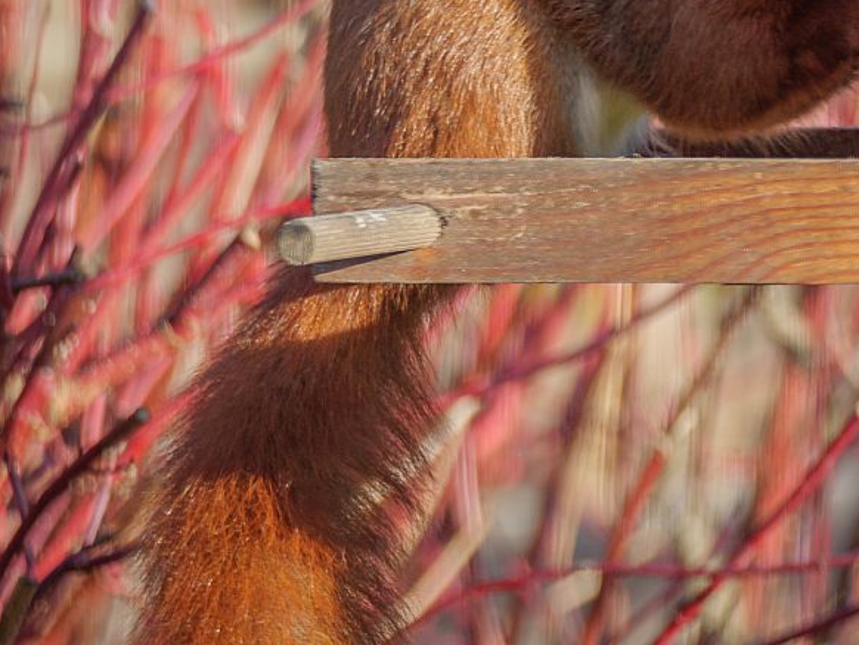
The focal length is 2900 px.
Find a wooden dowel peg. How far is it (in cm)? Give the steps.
Position in the image: (359, 233)
Endpoints: (278, 245), (442, 222)
Size in the image = √((442 − 278)² + (245 − 222)²) = 166 px
True size ≈ 3.3 cm
Depth = focal length × true size ÷ size in the image = 2900 × 3.3 ÷ 166 = 57.7 cm
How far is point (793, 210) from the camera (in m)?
0.586
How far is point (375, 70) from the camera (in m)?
0.692
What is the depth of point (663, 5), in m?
0.735
